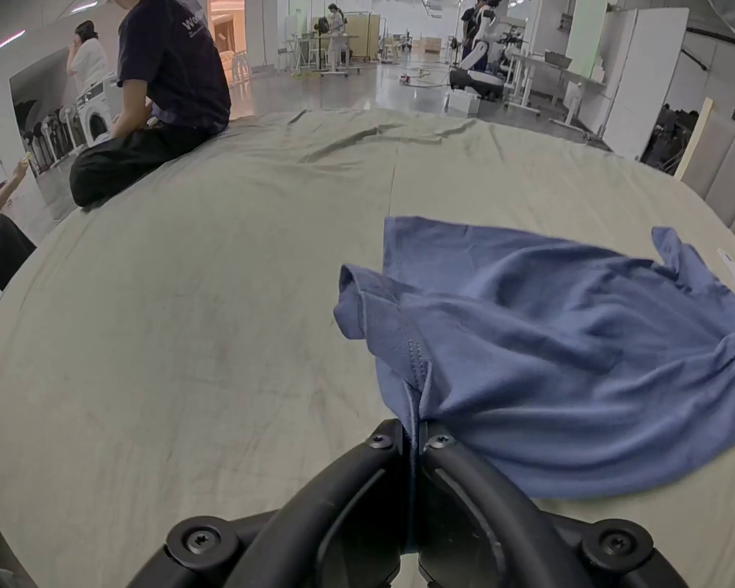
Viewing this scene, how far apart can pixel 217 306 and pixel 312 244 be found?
12.6 centimetres

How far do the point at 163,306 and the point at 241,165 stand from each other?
34.6 cm

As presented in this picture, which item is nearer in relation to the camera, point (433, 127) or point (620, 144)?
point (433, 127)

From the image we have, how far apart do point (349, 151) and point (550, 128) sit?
3.223 meters

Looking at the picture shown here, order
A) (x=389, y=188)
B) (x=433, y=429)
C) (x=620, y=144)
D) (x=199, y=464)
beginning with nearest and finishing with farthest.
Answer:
(x=433, y=429), (x=199, y=464), (x=389, y=188), (x=620, y=144)

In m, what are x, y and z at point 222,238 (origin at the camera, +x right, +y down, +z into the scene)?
(-0.190, -0.071, 0.351)

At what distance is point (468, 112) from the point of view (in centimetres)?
243.4

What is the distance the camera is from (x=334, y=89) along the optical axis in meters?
3.448

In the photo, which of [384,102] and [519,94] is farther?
[519,94]

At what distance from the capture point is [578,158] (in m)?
0.572

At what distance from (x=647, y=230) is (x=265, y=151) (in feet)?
2.566

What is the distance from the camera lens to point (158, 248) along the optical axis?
34.8cm

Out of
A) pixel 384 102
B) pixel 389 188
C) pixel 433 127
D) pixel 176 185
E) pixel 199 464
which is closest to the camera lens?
pixel 199 464

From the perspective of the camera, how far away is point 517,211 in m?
0.379

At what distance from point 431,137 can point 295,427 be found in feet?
1.990

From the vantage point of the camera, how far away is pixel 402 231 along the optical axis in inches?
12.26

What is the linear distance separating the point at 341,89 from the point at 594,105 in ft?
10.967

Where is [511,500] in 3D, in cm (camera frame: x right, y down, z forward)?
(3.3, 5.0, 5.3)

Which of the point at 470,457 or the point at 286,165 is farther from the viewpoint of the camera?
the point at 286,165

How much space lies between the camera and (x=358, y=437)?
192 mm

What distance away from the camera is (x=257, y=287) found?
0.290m

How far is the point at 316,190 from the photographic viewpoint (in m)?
0.416

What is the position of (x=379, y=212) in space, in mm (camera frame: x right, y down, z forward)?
(14, -105, 370)
